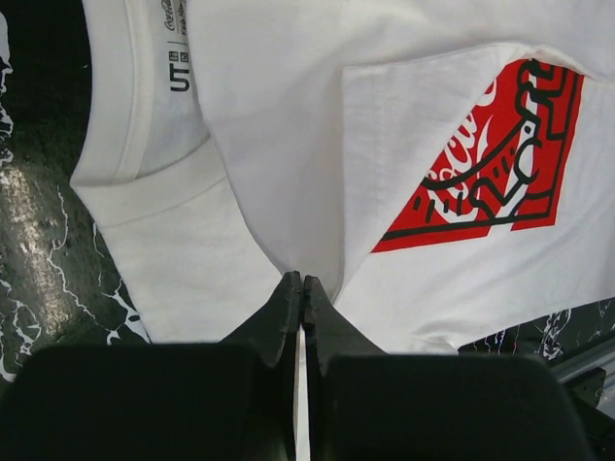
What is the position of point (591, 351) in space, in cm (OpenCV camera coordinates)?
(40.1, 17.2, 52.7)

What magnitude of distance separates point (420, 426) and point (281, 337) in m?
0.056

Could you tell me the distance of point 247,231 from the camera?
0.834 feet

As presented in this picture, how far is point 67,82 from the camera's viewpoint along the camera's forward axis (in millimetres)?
193

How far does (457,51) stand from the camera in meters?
0.265

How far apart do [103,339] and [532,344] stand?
46.3 centimetres

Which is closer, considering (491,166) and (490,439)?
(490,439)

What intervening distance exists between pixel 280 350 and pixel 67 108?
0.192m

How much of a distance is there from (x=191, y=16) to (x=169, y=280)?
6.02 inches

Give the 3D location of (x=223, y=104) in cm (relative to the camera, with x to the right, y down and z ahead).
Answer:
(-4.7, -7.1, 21.3)

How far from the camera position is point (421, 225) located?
320 millimetres

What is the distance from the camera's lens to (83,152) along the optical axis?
7.99 inches

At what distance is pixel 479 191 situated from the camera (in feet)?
1.121

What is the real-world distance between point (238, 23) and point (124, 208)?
4.77 inches

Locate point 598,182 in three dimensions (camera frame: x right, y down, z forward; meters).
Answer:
(0.328, -0.053, 0.420)

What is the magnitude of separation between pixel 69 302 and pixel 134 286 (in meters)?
0.036

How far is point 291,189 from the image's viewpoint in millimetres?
209

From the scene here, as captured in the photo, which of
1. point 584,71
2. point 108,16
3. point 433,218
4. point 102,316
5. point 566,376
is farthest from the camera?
point 566,376

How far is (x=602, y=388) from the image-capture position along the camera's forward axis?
55.3 centimetres

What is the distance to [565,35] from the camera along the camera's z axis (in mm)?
333

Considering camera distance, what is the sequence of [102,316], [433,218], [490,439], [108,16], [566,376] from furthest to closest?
[566,376] > [433,218] > [102,316] > [108,16] > [490,439]

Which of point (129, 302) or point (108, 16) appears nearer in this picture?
point (108, 16)

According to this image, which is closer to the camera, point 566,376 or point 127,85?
point 127,85
